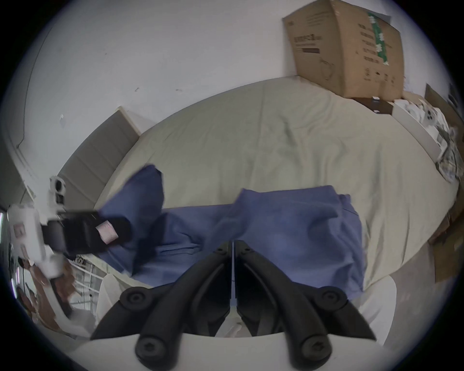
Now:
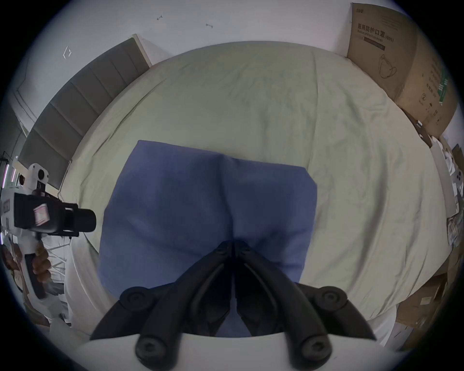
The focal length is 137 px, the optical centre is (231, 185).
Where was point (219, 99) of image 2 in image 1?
[192, 164]
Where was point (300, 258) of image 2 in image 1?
hidden
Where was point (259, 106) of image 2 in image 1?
[217, 163]
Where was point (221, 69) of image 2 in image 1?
[192, 135]
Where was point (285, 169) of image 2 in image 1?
[231, 202]
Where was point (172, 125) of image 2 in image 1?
[166, 189]
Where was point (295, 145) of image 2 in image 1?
[239, 184]
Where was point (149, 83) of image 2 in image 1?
[143, 153]
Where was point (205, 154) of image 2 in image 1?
[187, 205]
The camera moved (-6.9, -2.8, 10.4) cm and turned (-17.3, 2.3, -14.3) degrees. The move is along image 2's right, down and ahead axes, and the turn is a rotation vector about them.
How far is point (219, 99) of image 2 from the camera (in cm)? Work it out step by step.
Same point in image 1: (192, 164)
Lens distortion: too large to triangulate
Estimated depth ≈ 23.3 cm
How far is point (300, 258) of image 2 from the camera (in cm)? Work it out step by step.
Same point in image 1: hidden, so can't triangulate
Estimated depth ≈ 11.2 cm
